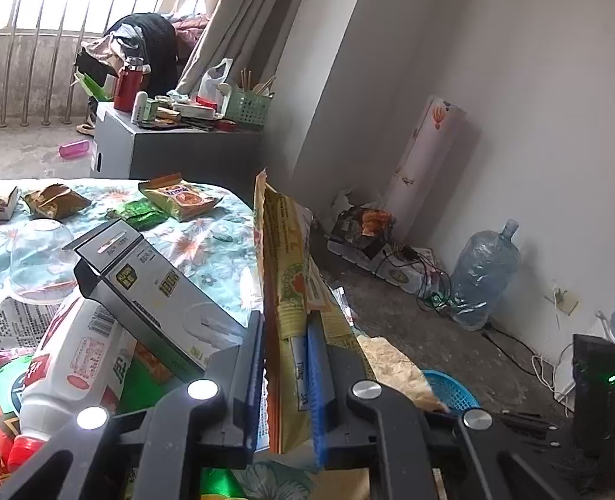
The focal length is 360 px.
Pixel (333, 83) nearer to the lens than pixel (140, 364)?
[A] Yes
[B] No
B
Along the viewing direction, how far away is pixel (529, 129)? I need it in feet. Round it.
5 ft.
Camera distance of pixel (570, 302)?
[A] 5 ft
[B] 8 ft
A
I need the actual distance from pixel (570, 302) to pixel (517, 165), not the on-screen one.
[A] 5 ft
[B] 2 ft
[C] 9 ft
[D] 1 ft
B
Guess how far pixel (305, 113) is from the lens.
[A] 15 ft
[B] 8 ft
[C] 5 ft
C
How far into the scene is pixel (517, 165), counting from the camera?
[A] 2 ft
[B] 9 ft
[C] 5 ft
C
